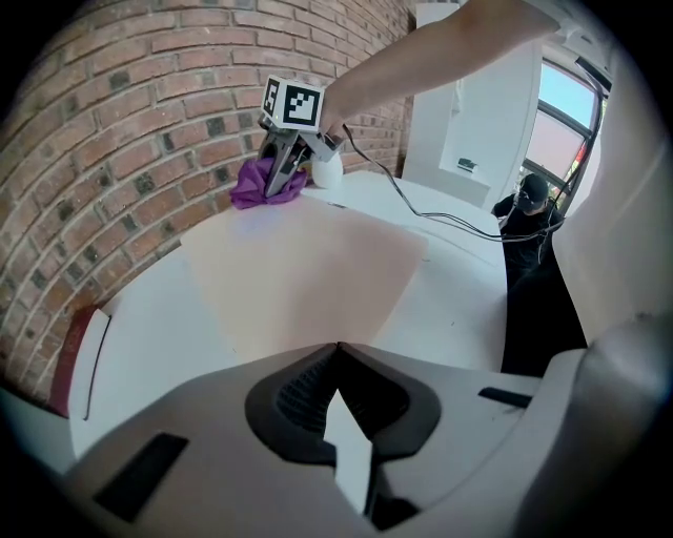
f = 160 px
The estimated depth of the spot at pixel 248,148 from the camera is 34 cm.
Measured from the camera, the cloth @ 258,184 is 23 cm away.
The camera is separated from the spot at pixel 459,223 by 38 cm.
Of the spot at pixel 375,355 and the spot at pixel 475,198, the camera is closer to the spot at pixel 375,355.
Of the spot at pixel 280,137 and the spot at pixel 280,308, the one farther from the camera is the spot at pixel 280,137.
